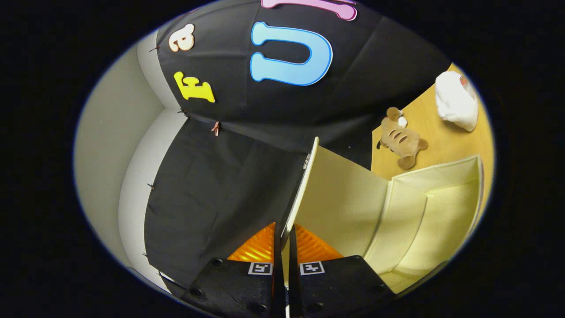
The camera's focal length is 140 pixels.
- depth of pixel (274, 140): 100.8 centimetres
- the brown plush toy near (401, 139) distance to camera: 33.4 centimetres
- pixel (307, 116) distance to camera: 73.5 centimetres
- pixel (233, 97) camera depth: 74.3 centimetres
- depth to pixel (231, 128): 107.2 centimetres
- pixel (325, 120) distance to camera: 72.5 centimetres
